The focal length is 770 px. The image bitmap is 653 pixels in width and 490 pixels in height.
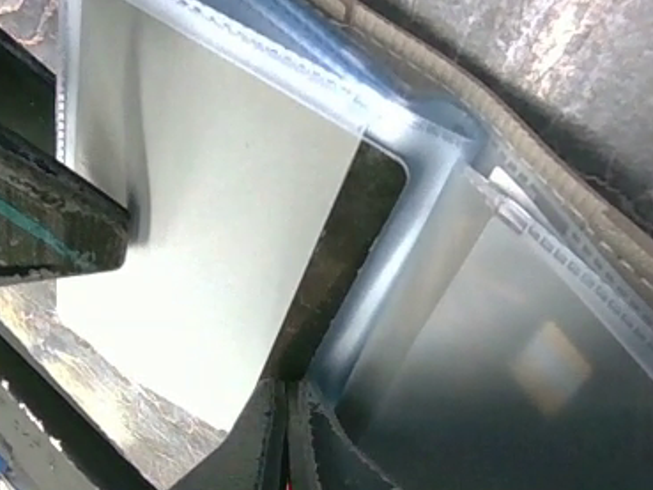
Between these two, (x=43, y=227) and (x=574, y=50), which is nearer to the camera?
(x=574, y=50)

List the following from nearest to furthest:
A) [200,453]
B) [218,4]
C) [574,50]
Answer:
[574,50]
[218,4]
[200,453]

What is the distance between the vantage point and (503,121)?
0.101 m

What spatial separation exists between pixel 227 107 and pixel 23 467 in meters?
0.242

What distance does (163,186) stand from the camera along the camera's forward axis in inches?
5.36

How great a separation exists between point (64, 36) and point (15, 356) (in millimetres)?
172

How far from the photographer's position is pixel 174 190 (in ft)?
0.442

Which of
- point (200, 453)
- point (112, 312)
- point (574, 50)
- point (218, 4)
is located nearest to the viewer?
point (574, 50)

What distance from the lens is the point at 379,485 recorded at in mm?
90

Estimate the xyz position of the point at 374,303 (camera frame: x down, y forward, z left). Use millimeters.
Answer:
(10, 124, -8)

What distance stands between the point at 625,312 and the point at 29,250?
9.3 cm

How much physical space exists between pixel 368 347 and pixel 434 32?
5.2 centimetres

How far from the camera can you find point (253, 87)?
11.6 centimetres

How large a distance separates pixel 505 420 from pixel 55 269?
0.080m

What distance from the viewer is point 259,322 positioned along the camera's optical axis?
138 mm

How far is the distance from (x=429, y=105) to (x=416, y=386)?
0.151ft

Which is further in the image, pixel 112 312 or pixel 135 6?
pixel 112 312

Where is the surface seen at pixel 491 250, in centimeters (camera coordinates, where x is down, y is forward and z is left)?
(0.1, 10.6, -2.2)

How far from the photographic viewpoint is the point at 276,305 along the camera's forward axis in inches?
5.25

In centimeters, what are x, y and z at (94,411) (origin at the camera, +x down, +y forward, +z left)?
(5.3, 23.6, 7.3)

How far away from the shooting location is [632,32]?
8.9 centimetres

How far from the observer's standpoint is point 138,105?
13.1 centimetres
